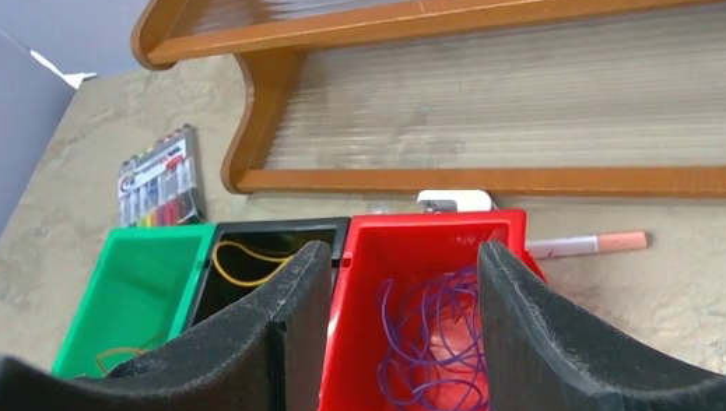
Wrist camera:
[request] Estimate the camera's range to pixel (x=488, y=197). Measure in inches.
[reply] 17.0 inches
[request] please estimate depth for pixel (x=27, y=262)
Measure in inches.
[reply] 28.4 inches
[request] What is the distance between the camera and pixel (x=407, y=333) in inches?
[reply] 16.9 inches
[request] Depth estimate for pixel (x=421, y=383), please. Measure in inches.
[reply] 16.2 inches
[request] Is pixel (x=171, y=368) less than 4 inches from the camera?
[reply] yes
